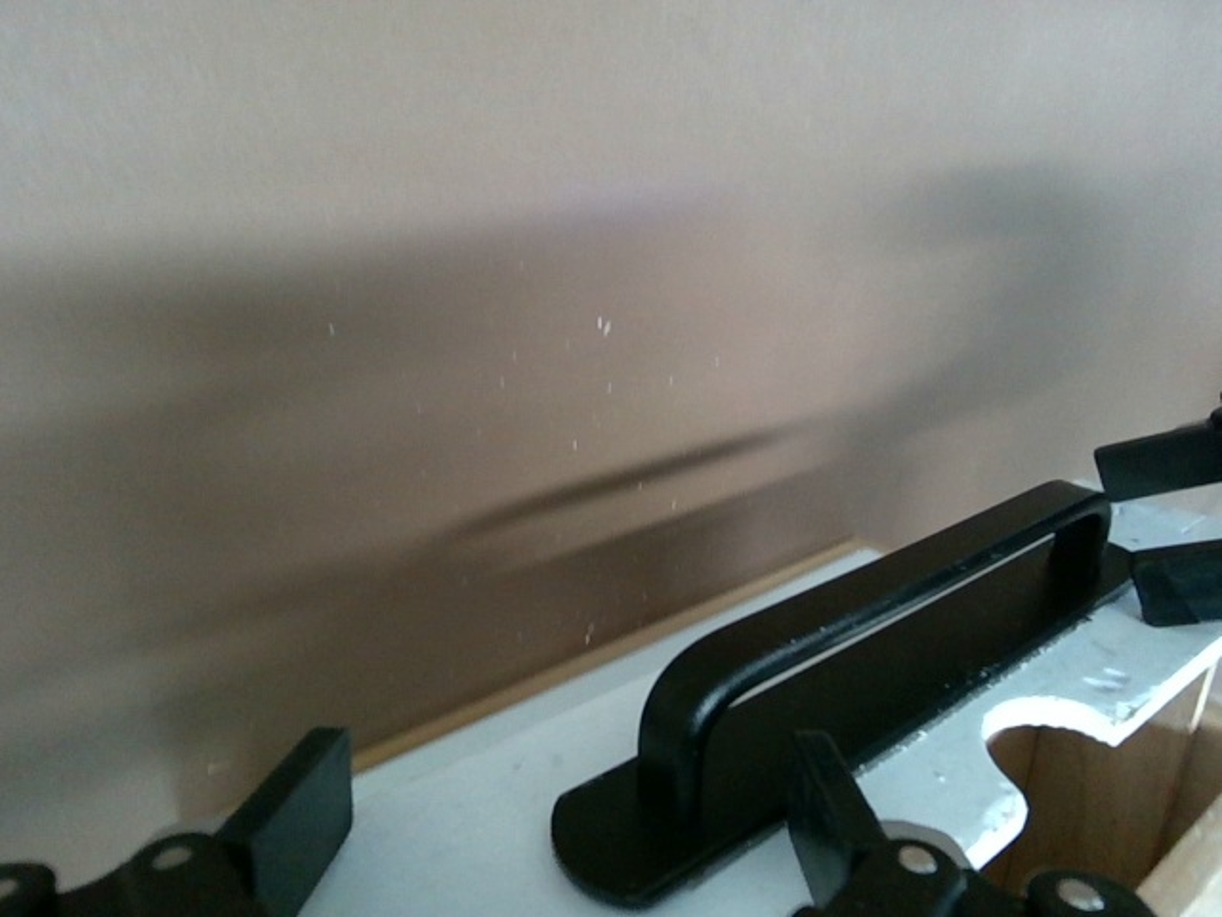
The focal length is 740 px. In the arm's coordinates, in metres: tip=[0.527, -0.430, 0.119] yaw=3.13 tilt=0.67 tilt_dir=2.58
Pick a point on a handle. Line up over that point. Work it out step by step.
Handle: pixel (766, 644)
Going straight down, the gripper lands at: (570, 746)
Gap right in the picture ≈ 0.037 m
Gap up in the picture ≈ 0.024 m
Picture right, in the arm's axes = (cos(yaw), sin(yaw)) = (cos(3.13), sin(3.13)) = (-1.000, 0.012)
Picture up, in the arm's axes = (-sin(yaw), cos(yaw)) = (-0.012, -1.000)
Move = gap right × picture right + gap up × picture up = 0.037 × (-1.000, 0.012) + 0.024 × (-0.012, -1.000) = (-0.037, -0.024) m
New position = tip + move = (0.527, -0.430) + (-0.037, -0.024) = (0.490, -0.454) m
Distance to move = √((-0.037)² + (-0.024)²) = 0.044 m
Lined up already (within 0.02 m)? 0.044 ≥ 0.02, so no
